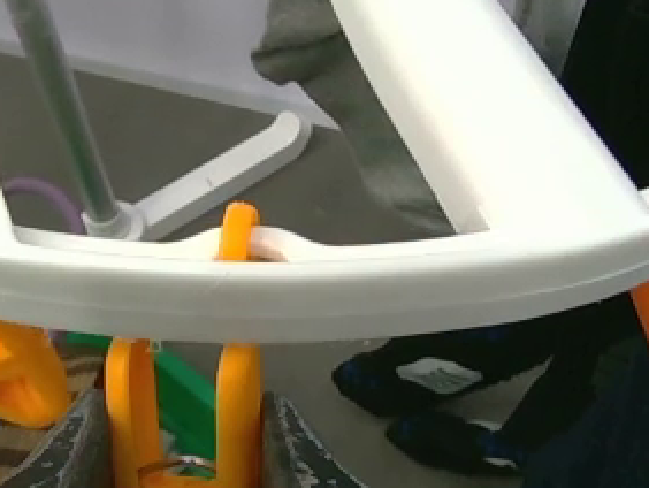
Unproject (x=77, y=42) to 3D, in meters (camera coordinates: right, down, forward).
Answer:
(-0.250, -0.203, 0.897)

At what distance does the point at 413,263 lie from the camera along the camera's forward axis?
11.3 cm

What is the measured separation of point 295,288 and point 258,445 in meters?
0.03

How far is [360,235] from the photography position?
2.246 ft

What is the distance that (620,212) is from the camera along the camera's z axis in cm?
12.7

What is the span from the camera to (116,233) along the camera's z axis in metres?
0.66

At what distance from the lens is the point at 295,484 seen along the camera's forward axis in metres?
0.10

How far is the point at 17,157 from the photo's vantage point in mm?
788

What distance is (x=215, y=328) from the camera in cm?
11.0

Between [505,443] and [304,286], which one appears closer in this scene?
[304,286]

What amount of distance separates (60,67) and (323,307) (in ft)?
1.57

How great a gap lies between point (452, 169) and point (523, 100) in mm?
15

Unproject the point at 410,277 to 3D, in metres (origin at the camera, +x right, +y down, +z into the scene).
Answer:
(0.010, 0.004, 0.113)

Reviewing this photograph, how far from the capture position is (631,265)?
127 millimetres

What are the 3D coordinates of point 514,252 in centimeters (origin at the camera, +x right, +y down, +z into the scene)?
(2.4, 0.1, 11.8)

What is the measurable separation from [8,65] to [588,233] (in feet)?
2.84

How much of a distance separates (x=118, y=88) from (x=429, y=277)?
2.546ft

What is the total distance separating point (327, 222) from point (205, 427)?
0.710 feet

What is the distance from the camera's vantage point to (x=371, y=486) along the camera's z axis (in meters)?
0.54
